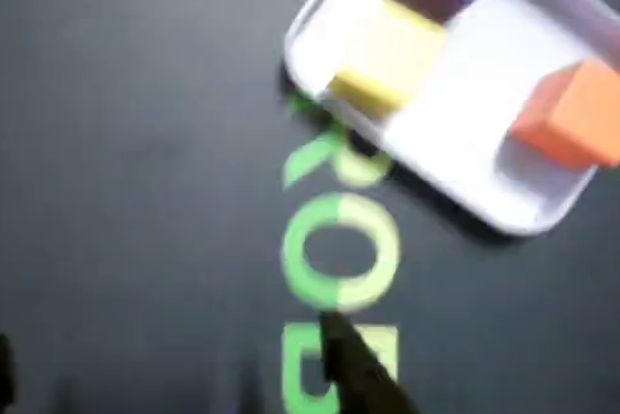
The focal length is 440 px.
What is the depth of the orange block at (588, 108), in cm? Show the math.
Physical size ≈ 3.5 cm
Endpoints: (556, 161), (612, 69)
Size in the image = √((612 − 556)² + (161 − 69)²) = 108 px
Depth = focal length × physical size / size in the image = 440 × 3.5 / 108 = 14.3 cm
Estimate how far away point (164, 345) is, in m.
0.16
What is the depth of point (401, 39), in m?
0.14
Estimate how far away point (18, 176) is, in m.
0.16
